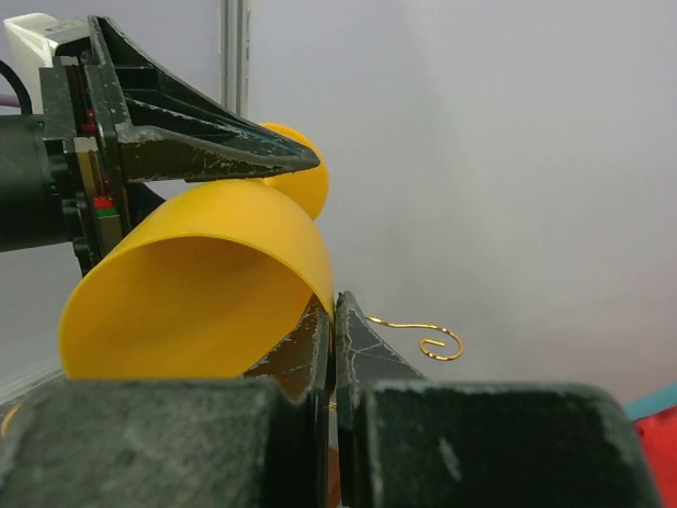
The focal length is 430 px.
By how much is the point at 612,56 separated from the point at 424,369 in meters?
0.443

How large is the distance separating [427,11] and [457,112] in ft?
0.366

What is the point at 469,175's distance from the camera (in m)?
0.484

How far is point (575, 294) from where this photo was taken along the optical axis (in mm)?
446

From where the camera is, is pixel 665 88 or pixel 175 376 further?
pixel 665 88

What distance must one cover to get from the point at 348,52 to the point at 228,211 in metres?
0.482

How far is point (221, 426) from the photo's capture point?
3.3 centimetres

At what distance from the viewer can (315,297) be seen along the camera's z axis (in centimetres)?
13.0

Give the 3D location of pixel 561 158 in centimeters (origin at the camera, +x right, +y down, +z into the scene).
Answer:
(21.6, -9.3, 41.3)

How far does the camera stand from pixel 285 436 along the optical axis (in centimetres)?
4.1

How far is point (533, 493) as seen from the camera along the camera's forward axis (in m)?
0.030

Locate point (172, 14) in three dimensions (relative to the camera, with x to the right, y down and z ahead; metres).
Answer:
(-0.232, -0.335, 0.593)

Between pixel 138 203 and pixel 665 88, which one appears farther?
pixel 665 88

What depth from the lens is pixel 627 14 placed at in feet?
1.130

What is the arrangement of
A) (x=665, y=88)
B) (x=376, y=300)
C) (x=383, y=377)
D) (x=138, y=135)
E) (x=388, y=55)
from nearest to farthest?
(x=383, y=377), (x=138, y=135), (x=665, y=88), (x=388, y=55), (x=376, y=300)

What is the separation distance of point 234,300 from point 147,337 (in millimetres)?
39

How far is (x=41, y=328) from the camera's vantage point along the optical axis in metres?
0.651

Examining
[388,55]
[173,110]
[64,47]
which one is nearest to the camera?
[173,110]

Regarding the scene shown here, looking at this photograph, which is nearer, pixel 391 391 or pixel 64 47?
pixel 391 391

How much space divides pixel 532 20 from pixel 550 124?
9.6 cm

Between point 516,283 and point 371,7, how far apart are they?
36.5 cm

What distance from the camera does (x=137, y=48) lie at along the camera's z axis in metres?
0.192

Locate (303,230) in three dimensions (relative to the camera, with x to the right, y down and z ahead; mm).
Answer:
(-12, -8, 146)
